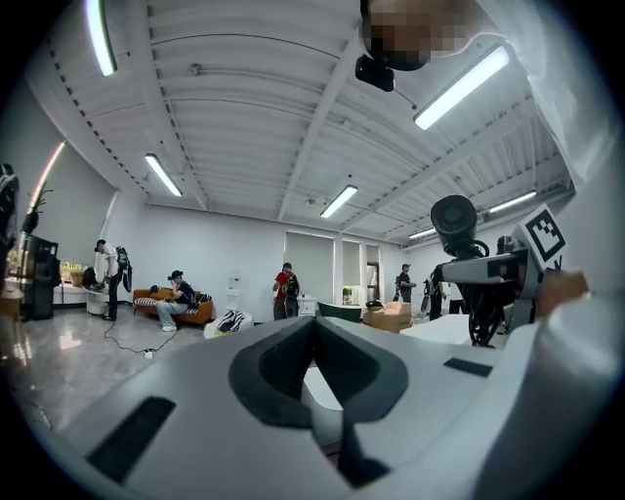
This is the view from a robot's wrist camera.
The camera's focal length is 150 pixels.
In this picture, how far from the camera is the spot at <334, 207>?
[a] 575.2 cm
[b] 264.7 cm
b
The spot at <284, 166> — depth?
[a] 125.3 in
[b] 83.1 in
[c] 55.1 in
b
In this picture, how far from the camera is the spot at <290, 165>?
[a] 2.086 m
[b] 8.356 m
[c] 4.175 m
a
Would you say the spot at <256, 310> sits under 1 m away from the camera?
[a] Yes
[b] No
b
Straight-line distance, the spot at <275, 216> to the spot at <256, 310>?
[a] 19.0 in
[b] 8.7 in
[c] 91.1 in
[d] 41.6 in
c
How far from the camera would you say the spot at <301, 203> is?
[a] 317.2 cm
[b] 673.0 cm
a
